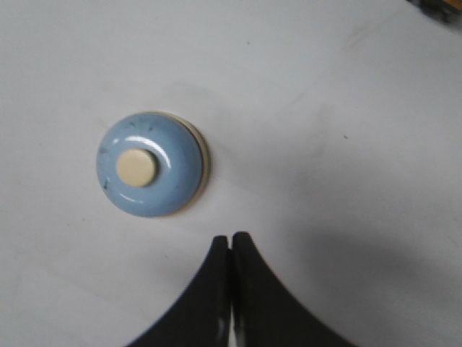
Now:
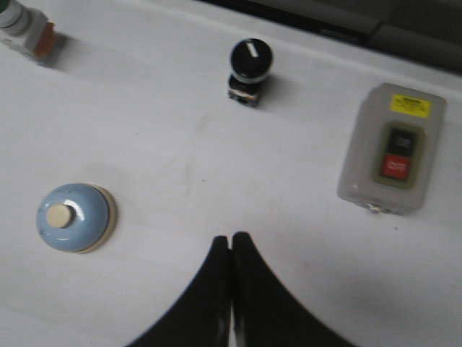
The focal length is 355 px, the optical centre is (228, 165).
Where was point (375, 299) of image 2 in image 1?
out of view
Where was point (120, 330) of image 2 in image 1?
hidden
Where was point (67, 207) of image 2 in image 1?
[149, 155]
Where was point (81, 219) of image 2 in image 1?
[168, 176]
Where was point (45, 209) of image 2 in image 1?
[113, 151]
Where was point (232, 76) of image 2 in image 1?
out of view
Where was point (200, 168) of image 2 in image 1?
[342, 115]
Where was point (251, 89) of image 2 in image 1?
out of view
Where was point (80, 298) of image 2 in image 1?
[150, 278]
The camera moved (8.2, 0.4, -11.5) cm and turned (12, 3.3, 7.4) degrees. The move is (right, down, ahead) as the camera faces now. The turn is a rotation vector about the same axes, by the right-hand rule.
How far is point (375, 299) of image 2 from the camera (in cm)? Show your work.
In image 1: out of view, so can't triangulate
Estimated depth ≈ 31.7 cm
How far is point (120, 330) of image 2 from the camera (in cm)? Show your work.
In image 1: hidden, so can't triangulate
Estimated depth ≈ 31.1 cm
